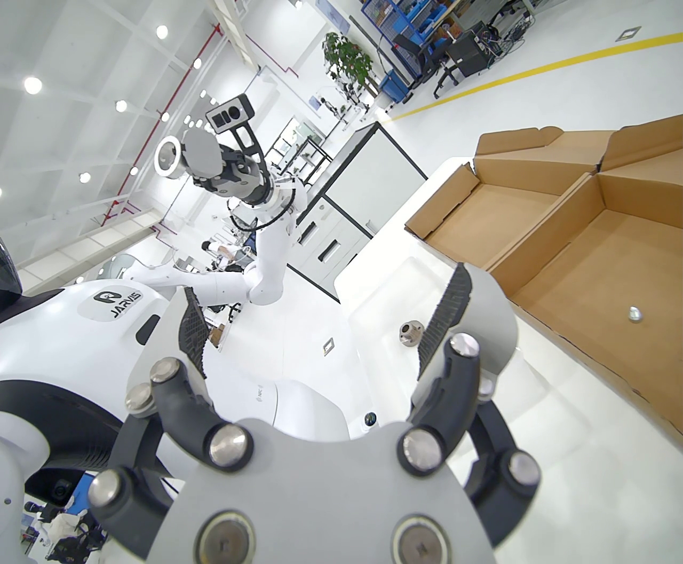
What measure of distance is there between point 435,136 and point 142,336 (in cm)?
334.4

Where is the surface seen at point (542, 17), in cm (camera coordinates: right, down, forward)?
(232.4, -277.0, 238.9)

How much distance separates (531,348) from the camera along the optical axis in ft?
1.099

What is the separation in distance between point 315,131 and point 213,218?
114.82 inches

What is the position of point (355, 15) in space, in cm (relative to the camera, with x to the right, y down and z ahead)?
(41.7, -400.8, 373.4)

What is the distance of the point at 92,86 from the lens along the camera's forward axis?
348.5 cm

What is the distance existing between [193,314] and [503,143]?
0.767m

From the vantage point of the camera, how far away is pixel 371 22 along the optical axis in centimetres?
370.4

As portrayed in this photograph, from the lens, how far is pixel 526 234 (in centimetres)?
36.7

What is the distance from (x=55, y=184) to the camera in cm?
401.4

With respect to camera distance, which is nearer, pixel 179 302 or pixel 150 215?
pixel 179 302

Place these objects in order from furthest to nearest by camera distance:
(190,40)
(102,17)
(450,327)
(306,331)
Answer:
(190,40)
(102,17)
(306,331)
(450,327)

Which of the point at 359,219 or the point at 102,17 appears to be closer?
the point at 359,219

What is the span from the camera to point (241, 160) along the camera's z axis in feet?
1.148

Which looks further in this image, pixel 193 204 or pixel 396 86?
pixel 193 204

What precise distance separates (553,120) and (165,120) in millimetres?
6463

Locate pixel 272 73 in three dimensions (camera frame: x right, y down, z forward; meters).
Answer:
(-1.172, -4.140, 5.172)

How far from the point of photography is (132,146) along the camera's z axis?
502.2cm

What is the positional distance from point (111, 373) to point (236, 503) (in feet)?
1.244

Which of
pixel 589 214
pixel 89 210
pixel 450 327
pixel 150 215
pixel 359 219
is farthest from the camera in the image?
pixel 150 215

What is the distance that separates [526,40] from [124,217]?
7.583 metres

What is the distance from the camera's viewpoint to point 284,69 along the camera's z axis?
5.119m

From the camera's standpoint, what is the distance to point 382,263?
79.4cm
